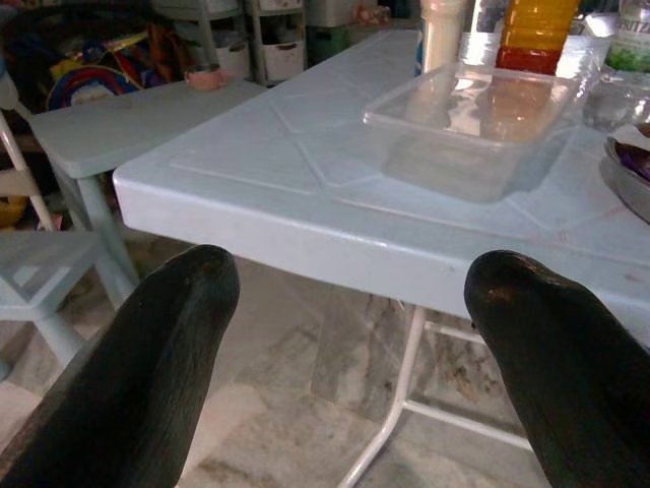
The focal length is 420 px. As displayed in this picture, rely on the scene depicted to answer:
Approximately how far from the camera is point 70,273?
888 mm

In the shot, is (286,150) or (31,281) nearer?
(286,150)

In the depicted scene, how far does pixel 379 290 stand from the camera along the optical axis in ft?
0.815

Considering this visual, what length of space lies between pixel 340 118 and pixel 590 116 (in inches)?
9.17

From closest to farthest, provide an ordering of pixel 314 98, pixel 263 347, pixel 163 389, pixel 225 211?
1. pixel 163 389
2. pixel 225 211
3. pixel 314 98
4. pixel 263 347

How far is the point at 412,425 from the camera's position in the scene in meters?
0.864

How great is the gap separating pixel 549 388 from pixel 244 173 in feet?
0.879

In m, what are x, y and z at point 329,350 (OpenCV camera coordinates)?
(0.002, 0.259, 1.021)

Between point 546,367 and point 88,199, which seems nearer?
point 546,367

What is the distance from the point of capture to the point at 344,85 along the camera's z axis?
50.2 cm

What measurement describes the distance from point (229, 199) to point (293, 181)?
0.158 feet

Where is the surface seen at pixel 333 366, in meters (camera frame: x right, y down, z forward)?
(0.012, 0.288, 0.984)

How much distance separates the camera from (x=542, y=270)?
8.4cm

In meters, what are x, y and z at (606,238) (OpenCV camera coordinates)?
(0.160, -0.004, 0.236)

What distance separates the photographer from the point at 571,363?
0.064 metres

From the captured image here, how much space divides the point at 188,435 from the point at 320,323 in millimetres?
1033

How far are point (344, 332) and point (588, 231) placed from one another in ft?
2.818

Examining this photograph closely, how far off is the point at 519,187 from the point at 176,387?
0.278 m

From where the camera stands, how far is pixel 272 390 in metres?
0.945

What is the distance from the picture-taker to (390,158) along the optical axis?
11.18 inches

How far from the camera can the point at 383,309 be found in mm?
1119

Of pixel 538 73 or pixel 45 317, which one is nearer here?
pixel 538 73

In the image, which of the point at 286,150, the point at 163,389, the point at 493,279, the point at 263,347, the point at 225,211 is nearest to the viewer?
the point at 163,389
